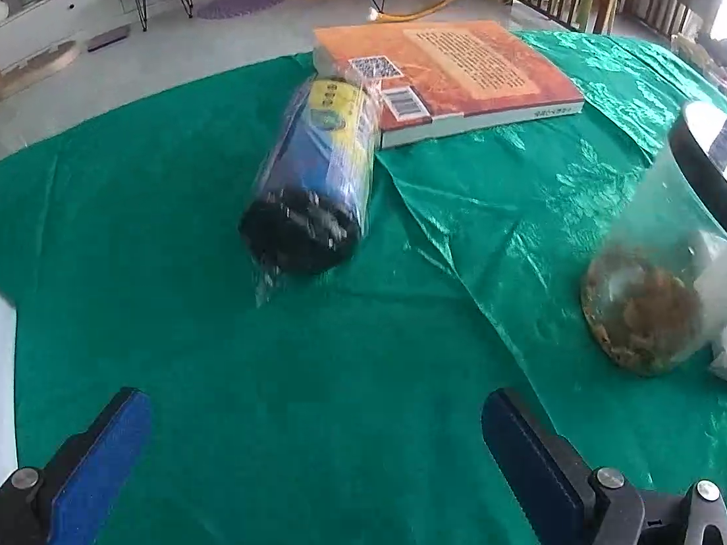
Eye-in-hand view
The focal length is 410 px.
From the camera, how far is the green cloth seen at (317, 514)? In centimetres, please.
about 14.4 cm
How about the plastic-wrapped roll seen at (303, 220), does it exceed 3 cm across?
yep
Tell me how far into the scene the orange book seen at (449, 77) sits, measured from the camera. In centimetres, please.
about 27.3 cm
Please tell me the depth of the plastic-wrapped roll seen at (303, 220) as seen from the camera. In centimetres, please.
about 17.1 cm
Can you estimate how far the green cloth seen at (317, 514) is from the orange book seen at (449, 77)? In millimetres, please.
about 298 mm
